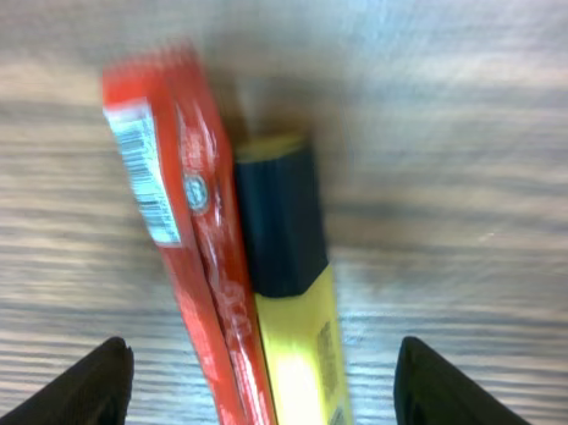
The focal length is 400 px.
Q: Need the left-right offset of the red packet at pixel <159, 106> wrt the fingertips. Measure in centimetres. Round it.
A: That's 2 centimeters left.
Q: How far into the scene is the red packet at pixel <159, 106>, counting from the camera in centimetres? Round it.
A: That's 8 centimeters.
